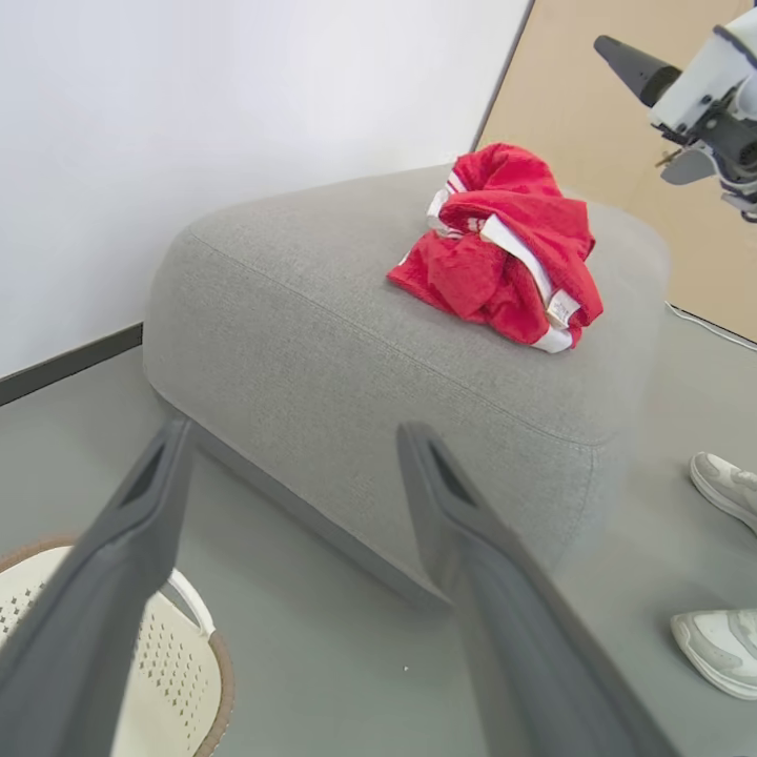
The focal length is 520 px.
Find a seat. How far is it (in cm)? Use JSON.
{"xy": [370, 346], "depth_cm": 48.7}
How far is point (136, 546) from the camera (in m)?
0.077
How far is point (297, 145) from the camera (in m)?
1.017
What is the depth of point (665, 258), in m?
0.911
